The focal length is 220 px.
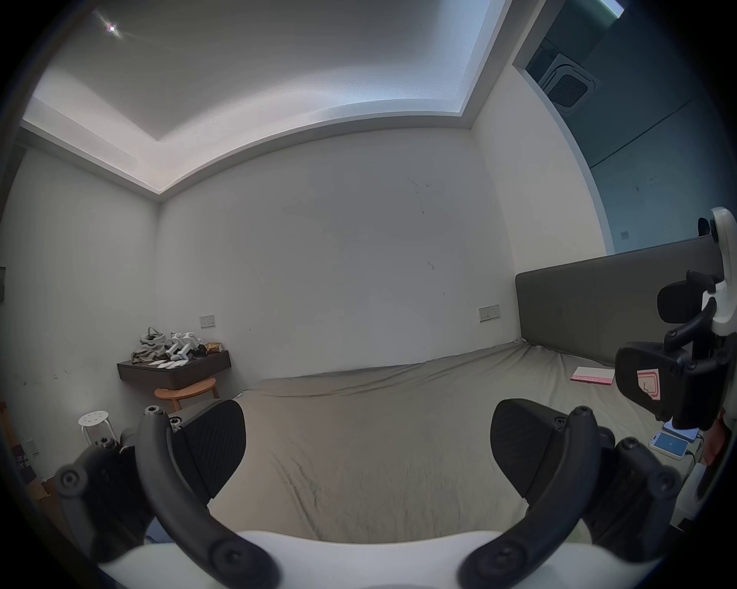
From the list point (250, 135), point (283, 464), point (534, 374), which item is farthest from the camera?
point (250, 135)

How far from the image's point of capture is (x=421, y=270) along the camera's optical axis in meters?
1.438

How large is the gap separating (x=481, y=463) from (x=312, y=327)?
1.257 meters

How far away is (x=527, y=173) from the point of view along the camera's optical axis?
1.020m

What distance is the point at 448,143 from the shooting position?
4.772 ft

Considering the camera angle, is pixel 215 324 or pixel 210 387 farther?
pixel 215 324

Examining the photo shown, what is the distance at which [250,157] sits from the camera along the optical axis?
1.457 m

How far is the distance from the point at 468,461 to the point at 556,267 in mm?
1120

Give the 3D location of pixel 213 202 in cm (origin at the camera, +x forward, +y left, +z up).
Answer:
(148.7, 136.5, 81.9)

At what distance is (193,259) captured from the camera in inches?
58.26

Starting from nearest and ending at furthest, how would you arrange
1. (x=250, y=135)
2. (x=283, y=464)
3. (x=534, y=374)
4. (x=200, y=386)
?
(x=283, y=464), (x=534, y=374), (x=200, y=386), (x=250, y=135)

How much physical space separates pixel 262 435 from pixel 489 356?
1316 millimetres

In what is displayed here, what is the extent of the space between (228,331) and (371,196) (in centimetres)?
149.3

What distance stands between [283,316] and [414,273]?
37.49 inches

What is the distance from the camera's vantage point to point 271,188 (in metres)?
1.479

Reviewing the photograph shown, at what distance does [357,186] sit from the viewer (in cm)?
146.2

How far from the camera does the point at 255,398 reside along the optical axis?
1.078 metres

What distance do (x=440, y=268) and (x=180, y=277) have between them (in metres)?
2.179

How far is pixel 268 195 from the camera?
1478mm

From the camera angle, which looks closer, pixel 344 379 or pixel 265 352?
pixel 344 379

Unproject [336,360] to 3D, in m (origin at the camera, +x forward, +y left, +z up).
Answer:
(1.437, 0.223, -0.446)

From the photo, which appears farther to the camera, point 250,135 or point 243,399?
point 250,135

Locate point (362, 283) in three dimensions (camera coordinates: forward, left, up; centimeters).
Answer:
(144.5, 4.4, 8.1)
